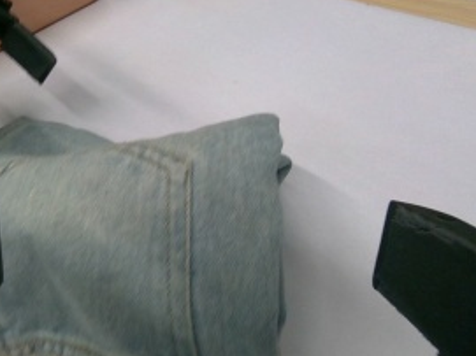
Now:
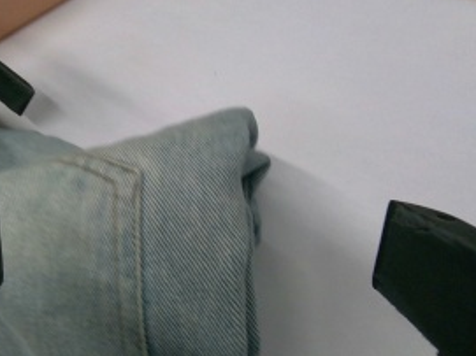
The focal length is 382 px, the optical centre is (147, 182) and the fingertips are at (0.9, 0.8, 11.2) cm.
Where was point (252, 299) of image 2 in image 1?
[282, 273]
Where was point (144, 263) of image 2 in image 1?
[193, 239]
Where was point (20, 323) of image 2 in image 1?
[75, 287]
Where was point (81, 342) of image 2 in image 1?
[131, 306]
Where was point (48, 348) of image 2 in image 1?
[99, 310]
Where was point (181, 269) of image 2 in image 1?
[225, 245]
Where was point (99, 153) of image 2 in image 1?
[151, 144]
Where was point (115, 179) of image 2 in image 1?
[167, 167]
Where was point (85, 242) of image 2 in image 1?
[140, 219]
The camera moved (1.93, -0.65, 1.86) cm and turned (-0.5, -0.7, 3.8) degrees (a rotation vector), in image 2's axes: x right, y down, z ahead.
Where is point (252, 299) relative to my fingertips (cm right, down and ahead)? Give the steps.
Match in image 1: (282, 273)
Lens distortion: small
With the camera's turn undone = (282, 273) rotated by (0.5, 0.7, -3.8) degrees = (293, 261)
Disparity in x = 293 − 252 = 41 px
Pixels from centre = 293 − 147 = 146 px
Depth = (focal length × move right − pixels from centre × move ahead) ÷ disparity = (382 × 1.93 − 146 × 1.86) ÷ 41 = (737.26 − 271.56) ÷ 41 = 465.7 ÷ 41 = 11.4 cm
Right of the camera = (x − centre x) × depth ÷ focal length = (252 − 147) × 11.4 ÷ 382 = 3.1 cm
Down from the camera = (y − centre y) × depth ÷ focal length = (299 − 182) × 11.4 ÷ 382 = 3.5 cm
From the fingertips = (right, down, depth) − fingertips = (3.1, 3.5, 11.4) − (0.9, 0.8, 11.2) = (2.2, 2.7, 0.2) cm
If I closed now, would that point be between the fingertips? no
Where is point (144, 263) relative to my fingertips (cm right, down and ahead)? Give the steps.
Match in image 1: (193, 239)
Lens distortion: small
With the camera's turn undone = (193, 239) rotated by (0.5, 0.7, -3.8) degrees = (201, 232)
Disparity in x = 201 − 144 = 57 px
Pixels from centre = 201 − 147 = 54 px
Depth = (focal length × move right − pixels from centre × move ahead) ÷ disparity = (382 × 1.93 − 54 × 1.86) ÷ 57 = (737.26 − 100.44) ÷ 57 = 636.82 ÷ 57 = 11.2 cm
Right of the camera = (x − centre x) × depth ÷ focal length = (144 − 147) × 11.2 ÷ 382 = -0.1 cm
Down from the camera = (y − centre y) × depth ÷ focal length = (263 − 182) × 11.2 ÷ 382 = 2.4 cm
From the fingertips = (right, down, depth) − fingertips = (-0.1, 2.4, 11.2) − (0.9, 0.8, 11.2) = (-1.0, 1.6, 0.0) cm
If I closed now, would that point be between the fingertips? maybe
